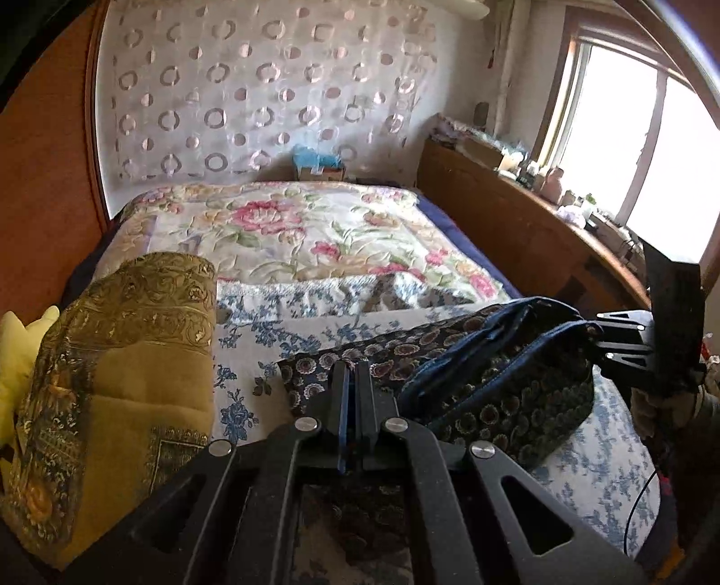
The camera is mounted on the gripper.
Input: Which is the closer of the two, the spot at pixel (211, 171) or the spot at pixel (297, 378)? Format: JSON
Output: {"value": "spot at pixel (297, 378)"}
Input: Which is the closer of the two, the spot at pixel (533, 222) or the spot at pixel (138, 264)? Format: JSON
Output: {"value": "spot at pixel (138, 264)"}
Input: Which is the closer of the two, the spot at pixel (320, 322) or the spot at pixel (339, 435)? Format: JSON
Output: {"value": "spot at pixel (339, 435)"}
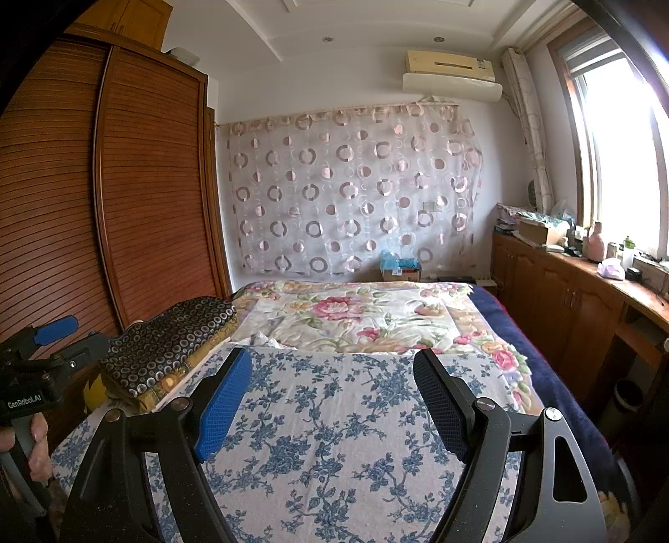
Input: Which is the closer of the two, the spot at pixel (543, 365) or the spot at pixel (394, 287)? Format: JSON
Output: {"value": "spot at pixel (543, 365)"}
Input: Which is the closer of the two, the spot at pixel (390, 164) or the spot at pixel (287, 230)? Format: JSON
Output: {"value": "spot at pixel (390, 164)"}
